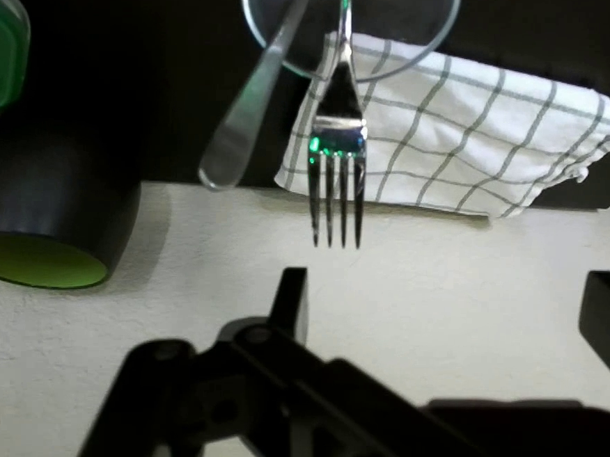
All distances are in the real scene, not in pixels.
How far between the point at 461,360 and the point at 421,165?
16.5 cm

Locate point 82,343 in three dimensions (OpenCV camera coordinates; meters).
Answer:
(-0.162, 0.084, 0.388)

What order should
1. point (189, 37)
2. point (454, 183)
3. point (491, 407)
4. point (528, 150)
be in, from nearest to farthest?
point (491, 407)
point (189, 37)
point (528, 150)
point (454, 183)

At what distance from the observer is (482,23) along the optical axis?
29.7cm

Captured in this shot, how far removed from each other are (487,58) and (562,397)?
28.3 centimetres

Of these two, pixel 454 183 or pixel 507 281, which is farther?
pixel 507 281

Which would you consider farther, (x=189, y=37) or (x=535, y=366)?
(x=535, y=366)

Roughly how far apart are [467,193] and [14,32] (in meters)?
0.332

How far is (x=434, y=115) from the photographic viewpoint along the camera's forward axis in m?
0.347

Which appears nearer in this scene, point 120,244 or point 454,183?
point 120,244

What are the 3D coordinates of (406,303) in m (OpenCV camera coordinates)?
(0.087, 0.065, 0.432)

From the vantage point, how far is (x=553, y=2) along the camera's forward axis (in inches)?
11.09

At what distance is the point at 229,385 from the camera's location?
0.371 ft

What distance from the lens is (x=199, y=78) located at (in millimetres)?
345

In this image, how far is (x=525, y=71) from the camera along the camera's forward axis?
0.330 metres

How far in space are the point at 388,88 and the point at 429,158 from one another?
7.7 centimetres

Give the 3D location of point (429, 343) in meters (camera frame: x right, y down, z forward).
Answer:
(0.104, 0.096, 0.416)

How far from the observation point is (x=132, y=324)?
39.9 centimetres

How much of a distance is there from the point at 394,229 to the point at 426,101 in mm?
153

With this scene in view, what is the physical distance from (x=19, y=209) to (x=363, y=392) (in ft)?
0.939

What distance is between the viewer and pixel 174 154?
41.9cm

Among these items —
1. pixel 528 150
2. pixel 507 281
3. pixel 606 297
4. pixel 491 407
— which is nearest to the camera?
pixel 491 407

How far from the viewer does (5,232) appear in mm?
307
